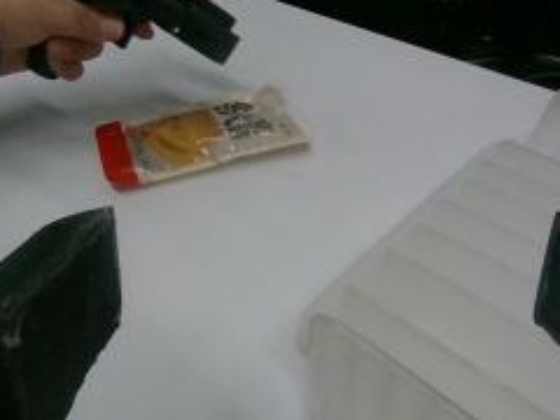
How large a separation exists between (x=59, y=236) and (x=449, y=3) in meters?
2.011

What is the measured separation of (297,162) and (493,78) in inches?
10.07

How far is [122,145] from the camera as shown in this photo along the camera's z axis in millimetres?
378

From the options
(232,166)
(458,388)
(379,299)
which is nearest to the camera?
(458,388)

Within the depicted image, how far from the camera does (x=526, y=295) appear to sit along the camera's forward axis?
0.222 metres

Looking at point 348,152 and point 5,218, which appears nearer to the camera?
point 5,218

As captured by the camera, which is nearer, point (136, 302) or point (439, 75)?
point (136, 302)

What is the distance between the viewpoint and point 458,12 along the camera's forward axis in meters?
1.889

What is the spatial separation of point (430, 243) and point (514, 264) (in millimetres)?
38

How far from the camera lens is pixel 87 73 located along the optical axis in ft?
1.636

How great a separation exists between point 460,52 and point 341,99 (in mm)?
1771

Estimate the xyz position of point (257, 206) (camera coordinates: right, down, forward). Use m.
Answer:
(-0.015, -0.002, 0.347)

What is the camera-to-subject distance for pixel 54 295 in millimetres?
69

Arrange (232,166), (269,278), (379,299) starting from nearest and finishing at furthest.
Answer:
(379,299)
(269,278)
(232,166)

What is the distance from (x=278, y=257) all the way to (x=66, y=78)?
21.3cm

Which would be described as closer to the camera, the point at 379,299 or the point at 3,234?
the point at 379,299

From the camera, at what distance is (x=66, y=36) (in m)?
0.349

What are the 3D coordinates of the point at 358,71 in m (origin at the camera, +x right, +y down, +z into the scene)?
(0.079, -0.141, 0.518)

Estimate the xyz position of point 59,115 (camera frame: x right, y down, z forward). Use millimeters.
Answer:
(-190, -81, 435)

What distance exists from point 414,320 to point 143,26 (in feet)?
0.971

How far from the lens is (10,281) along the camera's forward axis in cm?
6.6

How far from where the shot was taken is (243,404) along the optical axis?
9.31 inches

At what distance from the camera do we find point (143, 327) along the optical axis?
10.56 inches
